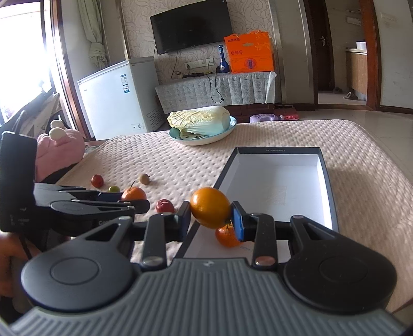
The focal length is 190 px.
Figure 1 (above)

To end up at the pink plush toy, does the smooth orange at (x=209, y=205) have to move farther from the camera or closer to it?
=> farther
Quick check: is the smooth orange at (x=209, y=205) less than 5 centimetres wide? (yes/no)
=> yes
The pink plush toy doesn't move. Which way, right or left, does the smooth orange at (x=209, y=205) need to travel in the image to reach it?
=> left
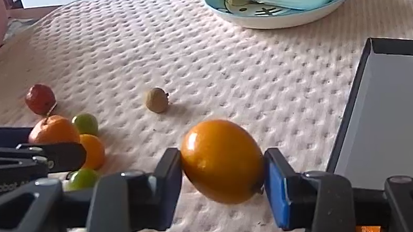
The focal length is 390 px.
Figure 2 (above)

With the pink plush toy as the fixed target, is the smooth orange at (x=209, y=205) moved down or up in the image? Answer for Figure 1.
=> up
